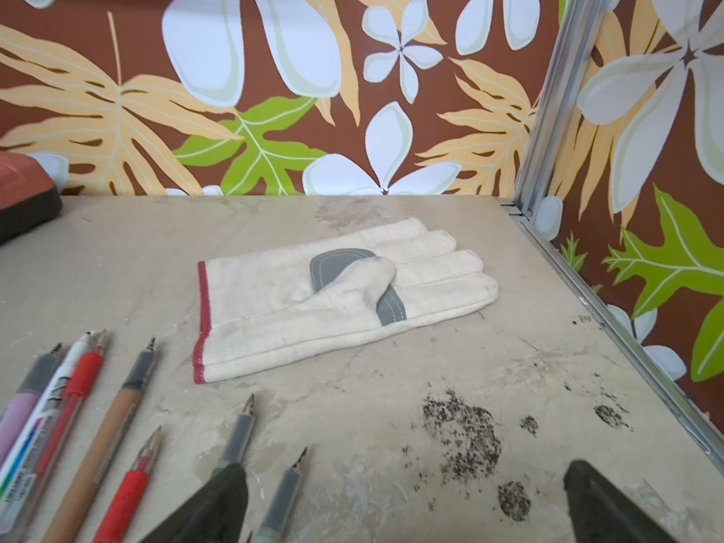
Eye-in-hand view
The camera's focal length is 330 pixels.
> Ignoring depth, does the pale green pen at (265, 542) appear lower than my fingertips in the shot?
Yes.
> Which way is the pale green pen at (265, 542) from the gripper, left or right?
The answer is left.
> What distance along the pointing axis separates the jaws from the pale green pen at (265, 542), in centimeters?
Still 3.1 centimeters.
